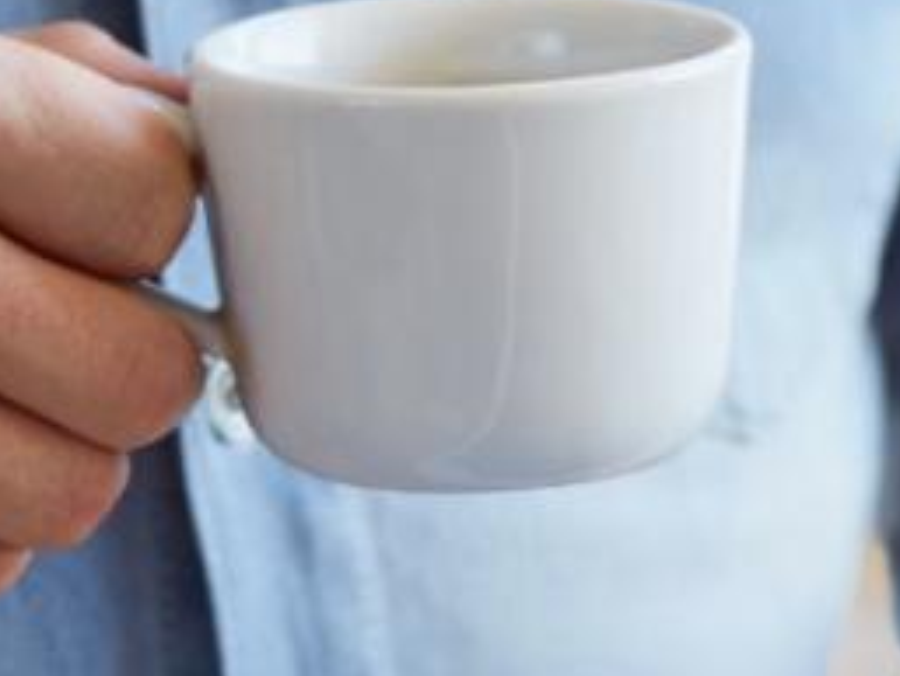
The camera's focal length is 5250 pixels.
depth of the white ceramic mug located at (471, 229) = 0.80 m.
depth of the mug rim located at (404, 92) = 0.79 m.
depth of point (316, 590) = 0.95 m.
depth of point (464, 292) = 0.81 m.
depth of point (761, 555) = 1.01 m.
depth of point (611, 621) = 0.98 m.
